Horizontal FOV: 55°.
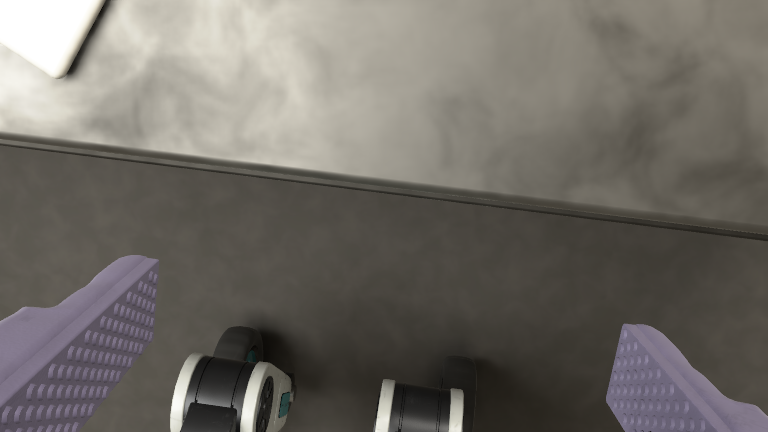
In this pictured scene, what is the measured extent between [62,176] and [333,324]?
576mm

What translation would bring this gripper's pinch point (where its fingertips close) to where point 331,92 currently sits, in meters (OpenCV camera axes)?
(-0.036, -0.116, 0.292)

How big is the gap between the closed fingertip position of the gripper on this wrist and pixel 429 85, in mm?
311

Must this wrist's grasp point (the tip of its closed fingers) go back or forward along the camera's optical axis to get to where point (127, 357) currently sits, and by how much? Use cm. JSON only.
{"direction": "back", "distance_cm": 2.4}

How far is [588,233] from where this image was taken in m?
1.31

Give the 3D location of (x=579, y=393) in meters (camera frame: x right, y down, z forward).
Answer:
(0.366, 0.333, 1.380)

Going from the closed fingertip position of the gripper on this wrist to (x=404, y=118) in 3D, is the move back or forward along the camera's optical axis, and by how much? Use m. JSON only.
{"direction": "forward", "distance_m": 0.292}

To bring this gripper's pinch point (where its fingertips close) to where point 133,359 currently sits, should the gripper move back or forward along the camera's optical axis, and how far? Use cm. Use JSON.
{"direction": "back", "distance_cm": 1.9}

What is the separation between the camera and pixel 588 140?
0.49 m

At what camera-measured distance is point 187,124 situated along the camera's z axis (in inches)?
20.14

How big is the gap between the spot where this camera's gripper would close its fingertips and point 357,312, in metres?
1.19

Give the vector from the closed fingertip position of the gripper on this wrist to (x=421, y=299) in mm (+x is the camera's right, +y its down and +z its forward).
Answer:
(69, 123, 1160)

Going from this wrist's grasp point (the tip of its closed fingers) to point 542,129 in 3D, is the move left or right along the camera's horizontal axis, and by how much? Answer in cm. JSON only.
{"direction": "right", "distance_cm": 10.5}

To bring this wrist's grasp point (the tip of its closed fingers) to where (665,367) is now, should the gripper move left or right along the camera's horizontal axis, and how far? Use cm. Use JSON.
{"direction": "right", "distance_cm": 6.6}

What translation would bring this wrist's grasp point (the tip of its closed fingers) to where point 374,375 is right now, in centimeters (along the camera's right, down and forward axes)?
(-1.9, 27.3, 120.1)

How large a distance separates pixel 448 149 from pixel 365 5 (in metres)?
0.11

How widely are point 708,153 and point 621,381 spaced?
335mm

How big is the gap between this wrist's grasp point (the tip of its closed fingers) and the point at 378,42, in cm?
31.9

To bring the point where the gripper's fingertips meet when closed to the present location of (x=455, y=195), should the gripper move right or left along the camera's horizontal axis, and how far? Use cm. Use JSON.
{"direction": "right", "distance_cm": 4.9}

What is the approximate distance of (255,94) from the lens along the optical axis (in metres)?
0.50
